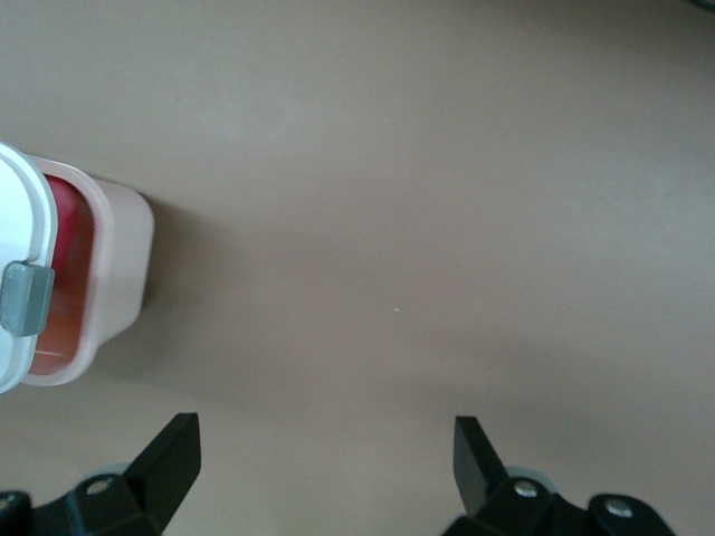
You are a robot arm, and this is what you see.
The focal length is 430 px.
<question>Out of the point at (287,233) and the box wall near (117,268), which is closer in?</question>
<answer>box wall near (117,268)</answer>
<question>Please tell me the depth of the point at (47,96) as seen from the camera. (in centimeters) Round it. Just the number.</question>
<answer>55</answer>
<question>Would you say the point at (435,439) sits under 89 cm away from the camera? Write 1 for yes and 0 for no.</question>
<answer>1</answer>
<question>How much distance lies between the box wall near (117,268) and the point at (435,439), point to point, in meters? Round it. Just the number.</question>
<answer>0.45</answer>
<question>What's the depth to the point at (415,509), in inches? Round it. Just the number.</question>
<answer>24</answer>
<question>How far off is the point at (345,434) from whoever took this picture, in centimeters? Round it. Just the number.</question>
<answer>60</answer>
